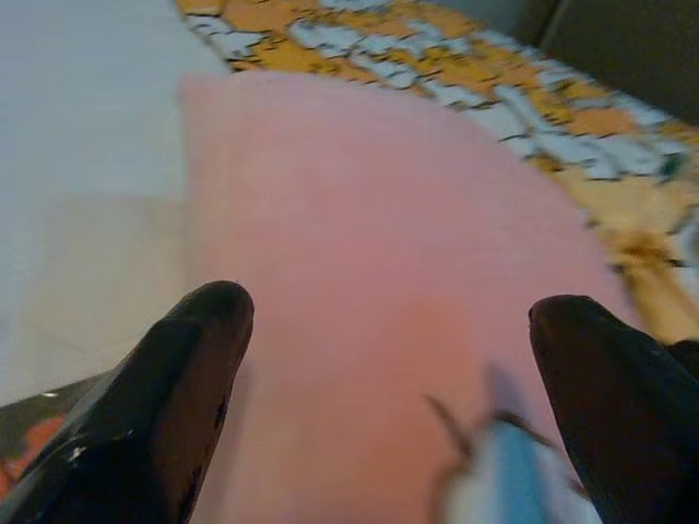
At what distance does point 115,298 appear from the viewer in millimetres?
268

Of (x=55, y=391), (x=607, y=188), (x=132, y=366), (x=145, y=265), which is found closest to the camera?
(x=132, y=366)

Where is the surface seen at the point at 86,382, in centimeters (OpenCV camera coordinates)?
(-13.7, 6.1, 23.0)

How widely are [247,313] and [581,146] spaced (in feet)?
1.831

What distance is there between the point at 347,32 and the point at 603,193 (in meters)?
0.428

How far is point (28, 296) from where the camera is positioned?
258 millimetres

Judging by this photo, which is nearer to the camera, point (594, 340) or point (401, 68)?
point (594, 340)

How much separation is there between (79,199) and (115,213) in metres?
0.030

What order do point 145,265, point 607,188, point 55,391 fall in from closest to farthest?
1. point 55,391
2. point 145,265
3. point 607,188

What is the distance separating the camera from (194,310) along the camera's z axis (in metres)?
0.082

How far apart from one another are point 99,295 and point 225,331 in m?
0.222

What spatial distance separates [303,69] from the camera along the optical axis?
1.771 feet

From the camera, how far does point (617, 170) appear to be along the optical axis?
515 millimetres

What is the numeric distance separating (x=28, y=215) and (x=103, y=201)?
0.046 meters

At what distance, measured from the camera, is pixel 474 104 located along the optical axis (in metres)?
0.563

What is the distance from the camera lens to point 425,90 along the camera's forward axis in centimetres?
56.2

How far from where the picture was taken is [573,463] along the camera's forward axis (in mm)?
86

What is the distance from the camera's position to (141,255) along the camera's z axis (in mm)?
294

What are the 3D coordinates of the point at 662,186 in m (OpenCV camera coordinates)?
(0.359, -0.091, 0.509)

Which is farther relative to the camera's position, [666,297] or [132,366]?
[666,297]

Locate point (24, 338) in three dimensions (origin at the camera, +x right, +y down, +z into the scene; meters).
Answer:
(-0.176, 0.040, 0.239)

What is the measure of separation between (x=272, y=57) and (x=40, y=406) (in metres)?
0.465

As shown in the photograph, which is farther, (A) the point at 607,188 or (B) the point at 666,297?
(A) the point at 607,188
